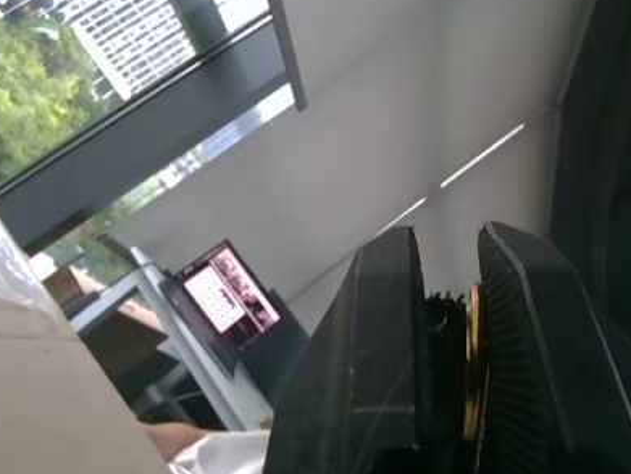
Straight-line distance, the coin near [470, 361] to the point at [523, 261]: 0.6 inches.
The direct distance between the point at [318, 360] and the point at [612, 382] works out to 1.2 inches.
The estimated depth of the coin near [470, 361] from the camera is 3.2 inches.
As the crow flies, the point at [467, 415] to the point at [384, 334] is 0.8 inches.
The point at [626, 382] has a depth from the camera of 2.4 inches.
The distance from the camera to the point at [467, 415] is 3.1 inches.
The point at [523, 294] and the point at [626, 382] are 0.6 inches apart.
